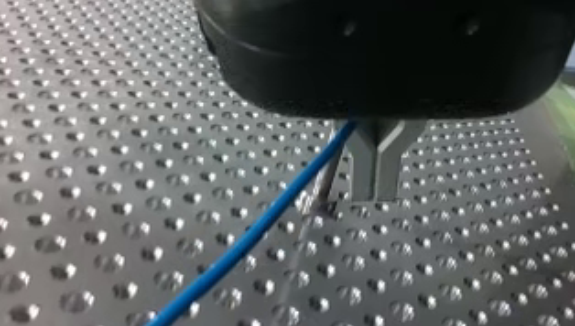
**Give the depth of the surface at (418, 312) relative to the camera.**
approx. 20.1 cm

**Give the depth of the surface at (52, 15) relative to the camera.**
approx. 38.3 cm

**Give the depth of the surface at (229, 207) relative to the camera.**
approx. 23.3 cm

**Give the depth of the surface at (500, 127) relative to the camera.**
approx. 41.2 cm

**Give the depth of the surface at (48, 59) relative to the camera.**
approx. 32.0 cm

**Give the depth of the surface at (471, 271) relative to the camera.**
approx. 23.2 cm

